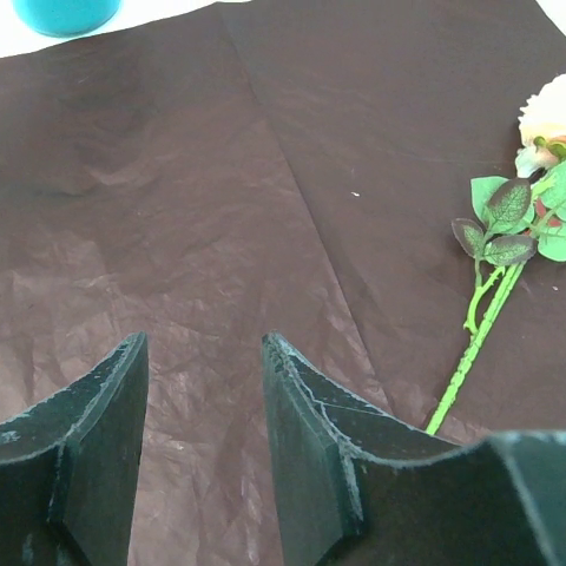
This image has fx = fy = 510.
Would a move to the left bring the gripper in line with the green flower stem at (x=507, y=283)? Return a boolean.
false

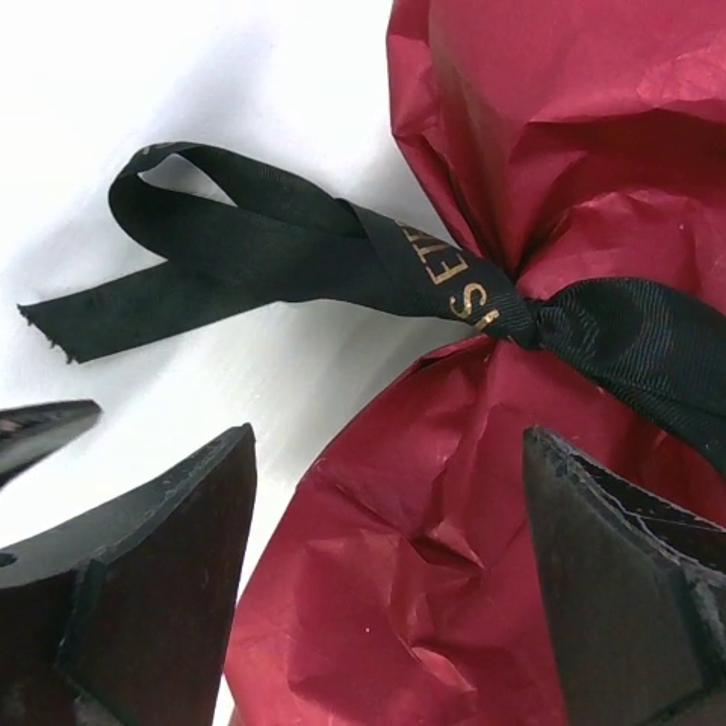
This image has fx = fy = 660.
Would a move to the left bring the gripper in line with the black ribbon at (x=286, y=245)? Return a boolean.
true

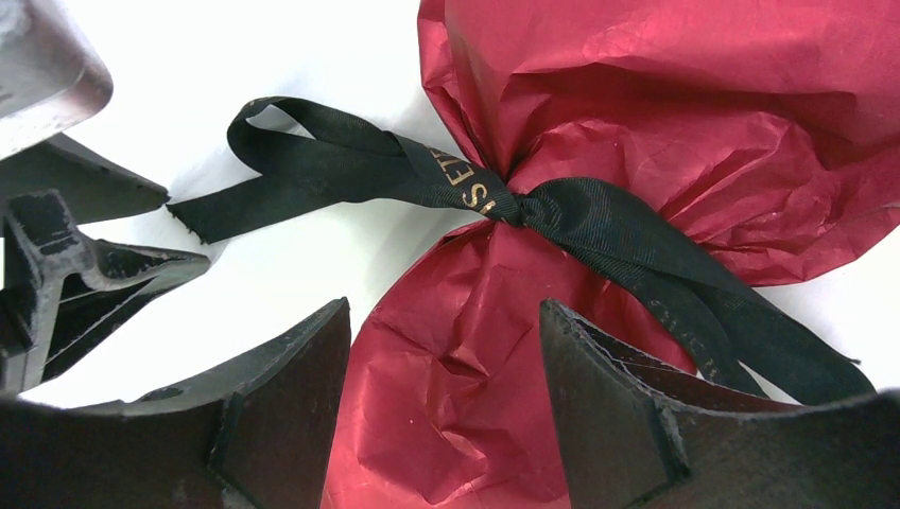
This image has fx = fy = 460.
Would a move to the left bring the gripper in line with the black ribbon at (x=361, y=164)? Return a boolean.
true

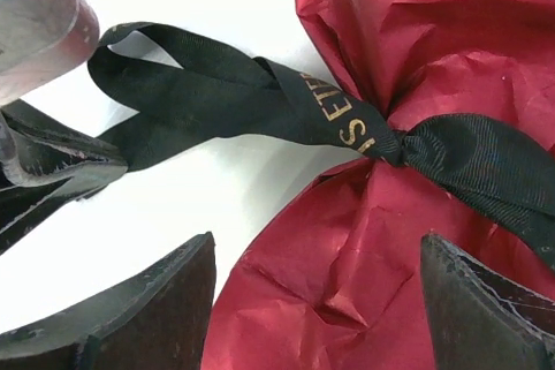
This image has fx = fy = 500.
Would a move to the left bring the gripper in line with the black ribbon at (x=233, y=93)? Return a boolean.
true

